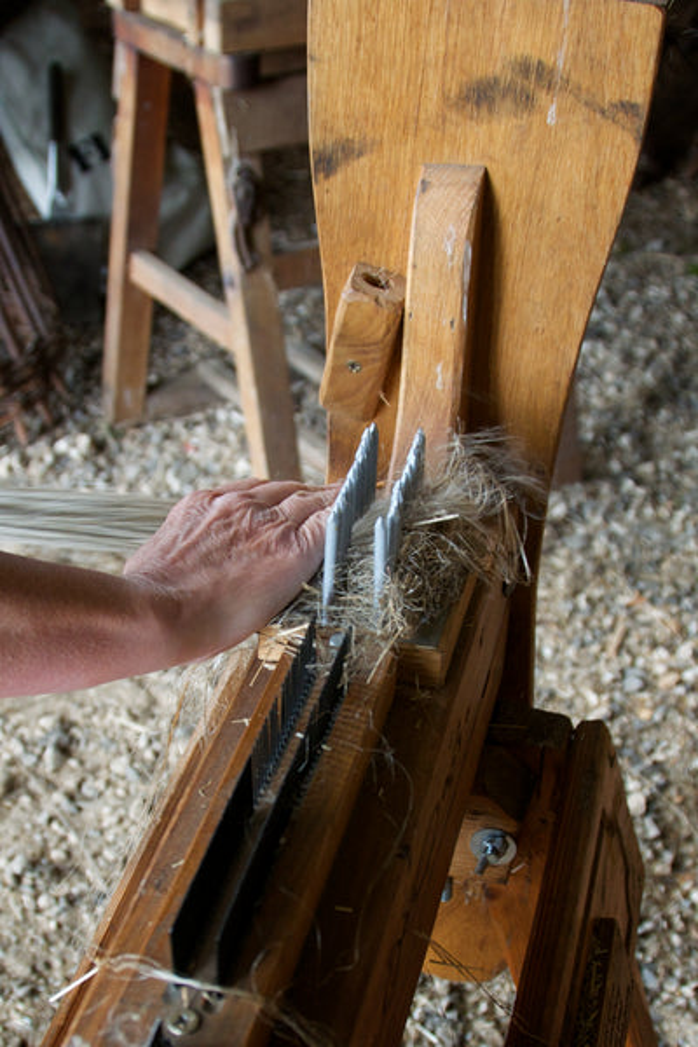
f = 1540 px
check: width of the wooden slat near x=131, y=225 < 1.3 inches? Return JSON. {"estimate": false}
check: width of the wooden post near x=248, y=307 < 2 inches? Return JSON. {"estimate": false}
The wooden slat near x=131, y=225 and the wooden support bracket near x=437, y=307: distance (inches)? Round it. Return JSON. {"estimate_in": 47}
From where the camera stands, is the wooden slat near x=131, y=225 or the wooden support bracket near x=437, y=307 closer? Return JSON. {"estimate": "wooden support bracket"}
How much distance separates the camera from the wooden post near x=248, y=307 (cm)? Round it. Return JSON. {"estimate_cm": 225}
